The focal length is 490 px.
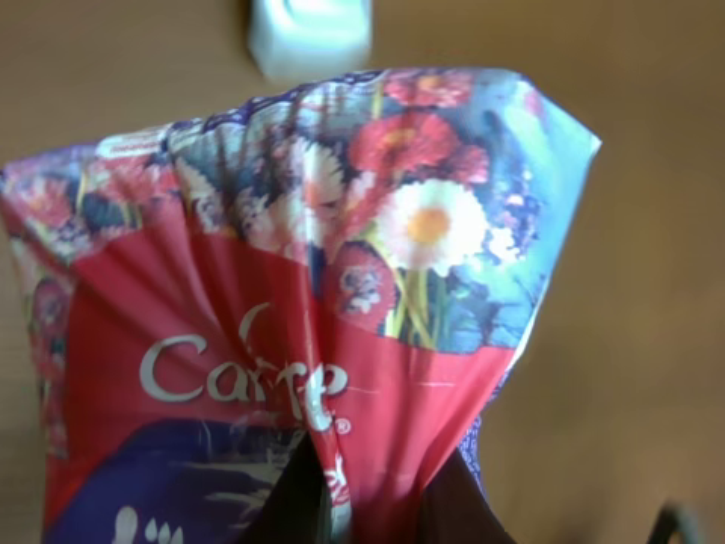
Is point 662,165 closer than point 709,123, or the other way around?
point 662,165

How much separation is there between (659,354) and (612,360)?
8.5cm

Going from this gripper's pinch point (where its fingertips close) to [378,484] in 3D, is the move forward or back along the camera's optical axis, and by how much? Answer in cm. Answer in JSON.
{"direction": "back", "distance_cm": 2.4}

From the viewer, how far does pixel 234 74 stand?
432mm

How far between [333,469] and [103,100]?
409 mm

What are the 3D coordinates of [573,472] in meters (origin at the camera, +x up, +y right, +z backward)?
(-0.221, 0.233, -0.538)

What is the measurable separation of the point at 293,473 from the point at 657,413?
668mm

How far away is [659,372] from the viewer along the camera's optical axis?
61.2cm

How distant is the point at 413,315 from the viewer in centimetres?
8.1

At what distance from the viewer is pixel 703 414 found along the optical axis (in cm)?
63.8

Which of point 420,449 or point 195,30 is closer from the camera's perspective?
point 420,449

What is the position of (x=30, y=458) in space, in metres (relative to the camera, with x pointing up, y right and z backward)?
(-0.131, -0.233, -0.340)

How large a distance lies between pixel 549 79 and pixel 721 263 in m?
0.374

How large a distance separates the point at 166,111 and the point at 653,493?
2.210 feet

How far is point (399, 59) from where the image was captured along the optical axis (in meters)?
0.507

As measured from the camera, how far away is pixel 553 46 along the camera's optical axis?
0.602 metres

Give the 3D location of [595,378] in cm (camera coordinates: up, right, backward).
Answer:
(-12.4, 27.1, -56.7)

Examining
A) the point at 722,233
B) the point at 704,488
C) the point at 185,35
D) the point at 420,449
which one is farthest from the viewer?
the point at 722,233

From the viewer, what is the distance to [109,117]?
38.7 cm

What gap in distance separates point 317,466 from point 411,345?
2.3 centimetres

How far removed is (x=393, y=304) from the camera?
8.2cm

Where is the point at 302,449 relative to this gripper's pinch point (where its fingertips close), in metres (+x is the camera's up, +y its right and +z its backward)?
(0.005, -0.009, 0.015)

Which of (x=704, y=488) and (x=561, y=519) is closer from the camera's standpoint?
(x=561, y=519)

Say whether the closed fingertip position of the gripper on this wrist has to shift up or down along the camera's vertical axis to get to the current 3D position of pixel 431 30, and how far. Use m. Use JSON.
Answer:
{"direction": "up", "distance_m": 0.294}

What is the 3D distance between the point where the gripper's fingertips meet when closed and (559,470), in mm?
519

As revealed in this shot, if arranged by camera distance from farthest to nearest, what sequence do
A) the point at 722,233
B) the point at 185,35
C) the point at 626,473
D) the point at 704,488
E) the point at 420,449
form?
1. the point at 722,233
2. the point at 704,488
3. the point at 626,473
4. the point at 185,35
5. the point at 420,449

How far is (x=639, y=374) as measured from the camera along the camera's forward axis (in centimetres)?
59.8
